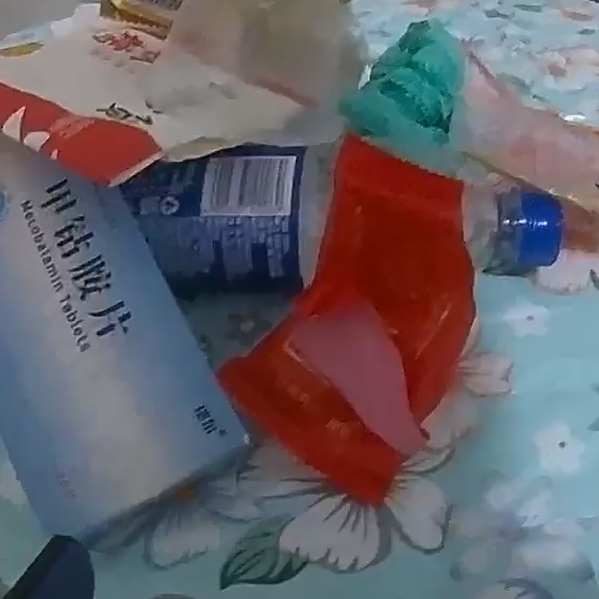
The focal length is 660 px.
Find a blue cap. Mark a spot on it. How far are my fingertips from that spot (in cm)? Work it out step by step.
Where the fingertips would meet: pixel (357, 536), depth ≈ 13.1 cm
Blue cap: pixel (520, 230), depth ≈ 26.8 cm
Ahead = object depth − fingertip depth = 26.8 − 13.1 = 13.7 cm
Right of the fingertips ≈ 6.8 cm
Down from the fingertips ≈ -9.1 cm
Straight-line distance = √(ahead² + right² + down²) = √(13.7² + 6.8² + (-9.1)²) = 17.8 cm
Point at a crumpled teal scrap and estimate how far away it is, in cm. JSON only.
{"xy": [407, 81], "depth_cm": 34.1}
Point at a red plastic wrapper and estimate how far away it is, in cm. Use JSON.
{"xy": [364, 344], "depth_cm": 22.2}
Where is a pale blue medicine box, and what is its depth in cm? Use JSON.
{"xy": [85, 333], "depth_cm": 20.1}
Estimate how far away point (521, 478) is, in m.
0.226
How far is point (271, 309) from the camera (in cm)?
26.9
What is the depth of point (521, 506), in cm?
21.8
